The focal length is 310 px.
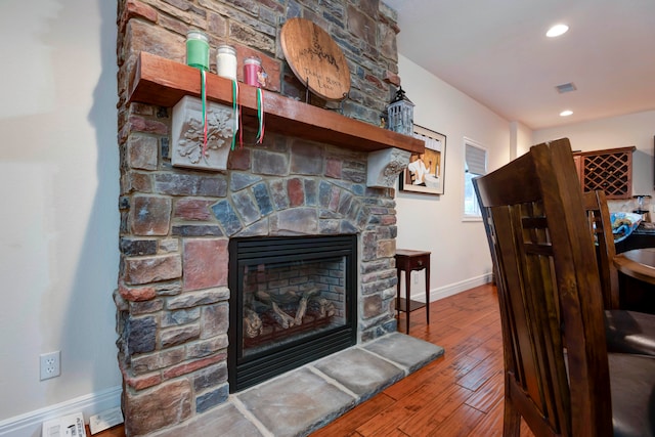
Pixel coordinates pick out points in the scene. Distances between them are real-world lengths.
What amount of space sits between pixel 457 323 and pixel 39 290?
293 centimetres

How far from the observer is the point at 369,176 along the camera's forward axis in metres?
2.21

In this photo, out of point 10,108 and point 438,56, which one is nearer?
point 10,108

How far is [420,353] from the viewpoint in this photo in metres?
2.08

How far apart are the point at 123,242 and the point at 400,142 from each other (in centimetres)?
169

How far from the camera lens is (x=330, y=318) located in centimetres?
218

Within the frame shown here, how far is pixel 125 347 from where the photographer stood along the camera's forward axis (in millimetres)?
1326

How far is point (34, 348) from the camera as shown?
1.33 metres

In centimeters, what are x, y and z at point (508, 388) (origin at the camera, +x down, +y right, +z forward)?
(60, 64, 108)

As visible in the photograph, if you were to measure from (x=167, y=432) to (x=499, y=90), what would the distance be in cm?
452

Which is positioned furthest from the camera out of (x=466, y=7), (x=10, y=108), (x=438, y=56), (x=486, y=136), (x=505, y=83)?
(x=486, y=136)

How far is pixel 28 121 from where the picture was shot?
1306 millimetres

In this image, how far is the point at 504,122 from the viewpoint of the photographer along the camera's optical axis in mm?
4805

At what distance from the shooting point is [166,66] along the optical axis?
1155 mm

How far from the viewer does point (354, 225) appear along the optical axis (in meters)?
2.13

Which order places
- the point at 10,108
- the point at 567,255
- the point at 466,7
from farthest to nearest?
1. the point at 466,7
2. the point at 10,108
3. the point at 567,255

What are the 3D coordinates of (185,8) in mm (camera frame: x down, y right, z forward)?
(-952, -643, 1385)

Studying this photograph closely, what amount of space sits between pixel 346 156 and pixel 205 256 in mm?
1123

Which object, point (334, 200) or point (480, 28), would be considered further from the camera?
point (480, 28)

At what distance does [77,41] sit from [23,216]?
83 centimetres

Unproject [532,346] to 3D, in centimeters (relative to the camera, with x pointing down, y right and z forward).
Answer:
(31, 50, 75)

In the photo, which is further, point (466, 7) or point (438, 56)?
point (438, 56)

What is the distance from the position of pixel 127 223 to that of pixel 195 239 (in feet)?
0.94
